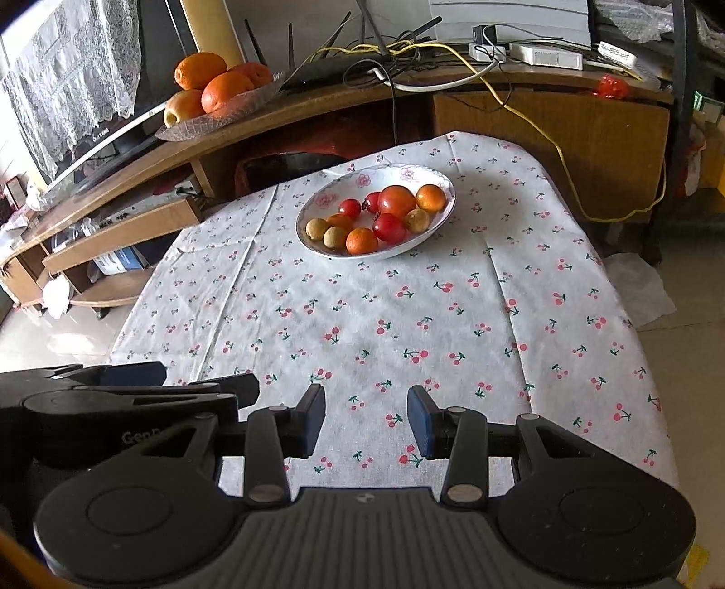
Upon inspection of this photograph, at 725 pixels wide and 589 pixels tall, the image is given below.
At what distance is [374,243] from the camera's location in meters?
0.33

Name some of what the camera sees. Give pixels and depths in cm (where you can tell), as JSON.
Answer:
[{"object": "lace cover", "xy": [77, 77]}, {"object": "wooden TV stand", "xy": [543, 122], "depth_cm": 39.9}, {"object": "router", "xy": [335, 68], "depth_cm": 47.8}, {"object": "television", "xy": [113, 136], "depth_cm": 60.6}, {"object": "cherry-print tablecloth", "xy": [362, 317], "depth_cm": 30.7}]

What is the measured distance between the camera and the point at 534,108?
39.0cm

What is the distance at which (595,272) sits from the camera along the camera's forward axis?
0.26 meters

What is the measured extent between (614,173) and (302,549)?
25.47 inches

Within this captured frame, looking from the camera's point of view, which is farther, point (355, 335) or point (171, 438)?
point (355, 335)

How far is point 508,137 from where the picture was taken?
0.43 meters

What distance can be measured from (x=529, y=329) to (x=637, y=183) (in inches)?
18.48

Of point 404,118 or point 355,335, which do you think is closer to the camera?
point 355,335

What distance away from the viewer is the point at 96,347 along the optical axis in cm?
84.8

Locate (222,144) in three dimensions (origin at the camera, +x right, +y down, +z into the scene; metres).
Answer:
(-0.233, -0.278, 0.467)

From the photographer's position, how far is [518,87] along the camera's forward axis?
0.39 m

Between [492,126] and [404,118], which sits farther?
[404,118]

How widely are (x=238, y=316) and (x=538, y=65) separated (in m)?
0.63

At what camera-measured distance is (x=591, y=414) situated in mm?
193

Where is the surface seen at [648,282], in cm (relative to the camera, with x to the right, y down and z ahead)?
(61.3, -7.1, 53.7)

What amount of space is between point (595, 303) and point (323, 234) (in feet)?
0.92

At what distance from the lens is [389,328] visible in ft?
0.95
